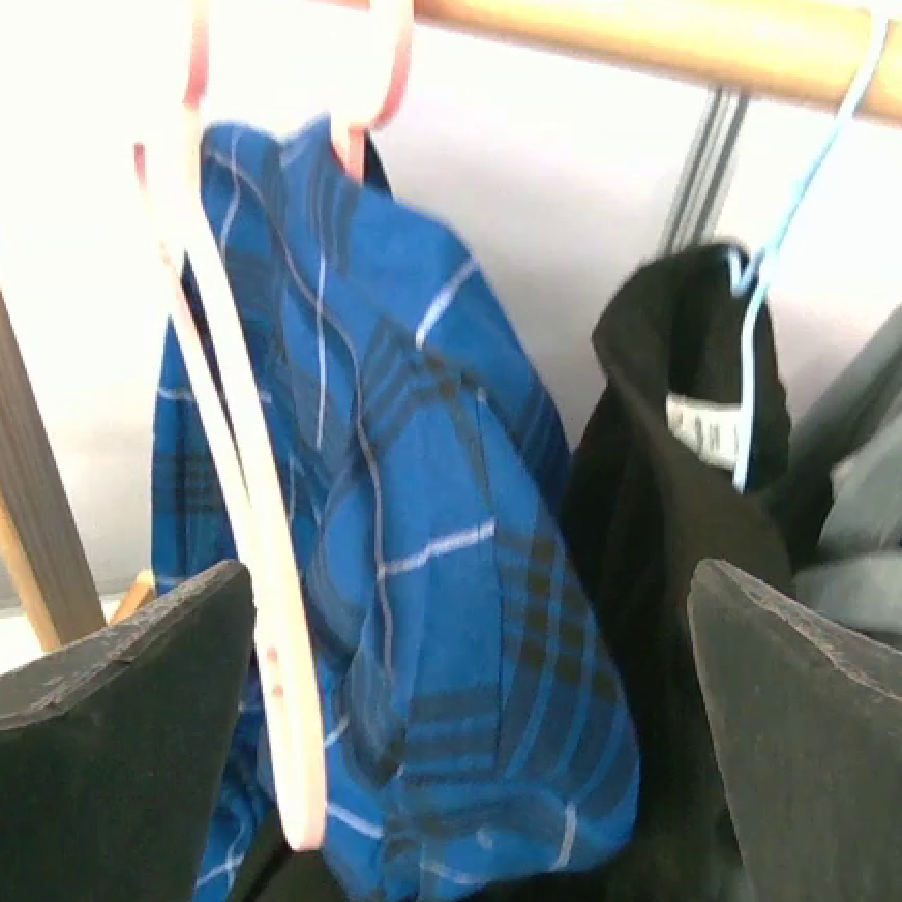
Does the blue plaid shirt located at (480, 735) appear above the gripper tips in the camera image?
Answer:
no
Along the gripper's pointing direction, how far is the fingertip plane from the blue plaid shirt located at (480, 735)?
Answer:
1.0 centimeters
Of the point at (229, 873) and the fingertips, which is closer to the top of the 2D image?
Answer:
the fingertips
